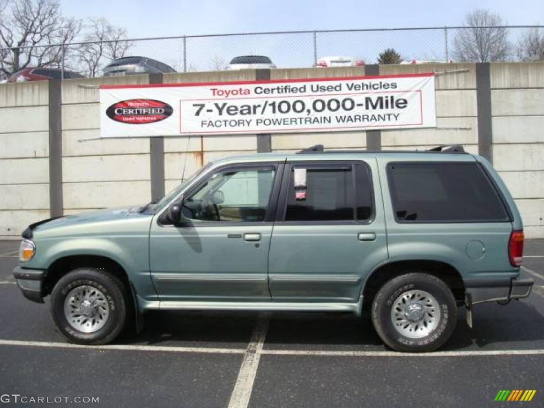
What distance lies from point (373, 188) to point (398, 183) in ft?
0.83

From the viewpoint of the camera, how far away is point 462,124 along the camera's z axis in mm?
12031

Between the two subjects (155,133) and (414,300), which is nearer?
(414,300)

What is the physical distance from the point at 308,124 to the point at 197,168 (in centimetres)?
312

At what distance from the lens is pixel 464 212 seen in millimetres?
4245

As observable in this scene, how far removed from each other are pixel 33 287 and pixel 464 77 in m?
11.3

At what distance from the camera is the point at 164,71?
12937 millimetres

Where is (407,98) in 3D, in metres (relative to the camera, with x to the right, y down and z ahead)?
(3.49, -2.73, 11.94)

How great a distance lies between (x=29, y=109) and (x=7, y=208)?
281cm

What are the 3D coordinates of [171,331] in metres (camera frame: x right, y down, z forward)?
(-1.08, 1.38, 4.97)

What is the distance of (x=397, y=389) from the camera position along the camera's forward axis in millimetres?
3552

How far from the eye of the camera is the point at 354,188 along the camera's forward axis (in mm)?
4329

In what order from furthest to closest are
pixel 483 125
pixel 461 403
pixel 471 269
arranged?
1. pixel 483 125
2. pixel 471 269
3. pixel 461 403

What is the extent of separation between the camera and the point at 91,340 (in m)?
4.44

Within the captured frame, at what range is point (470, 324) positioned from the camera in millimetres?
4217

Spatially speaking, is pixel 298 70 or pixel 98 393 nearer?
pixel 98 393

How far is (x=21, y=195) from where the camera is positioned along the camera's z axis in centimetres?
1271

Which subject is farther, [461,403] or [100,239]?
[100,239]

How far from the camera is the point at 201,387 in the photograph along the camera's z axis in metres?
3.61

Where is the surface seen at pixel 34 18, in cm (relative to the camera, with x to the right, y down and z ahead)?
(-1725, -1346, 3353)

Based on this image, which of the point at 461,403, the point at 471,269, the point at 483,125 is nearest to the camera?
the point at 461,403

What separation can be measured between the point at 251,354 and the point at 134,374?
3.50ft

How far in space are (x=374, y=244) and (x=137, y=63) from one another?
1054cm
